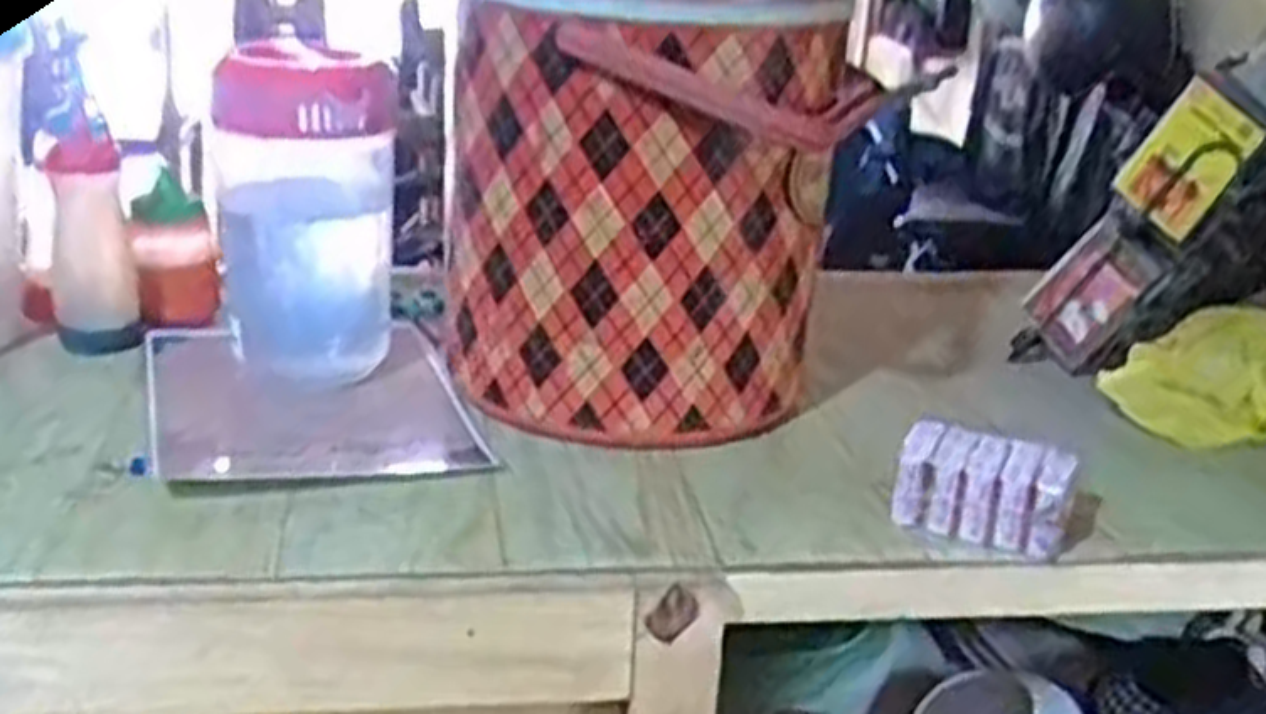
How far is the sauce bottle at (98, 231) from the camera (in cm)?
103.3
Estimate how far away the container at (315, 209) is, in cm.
100.5
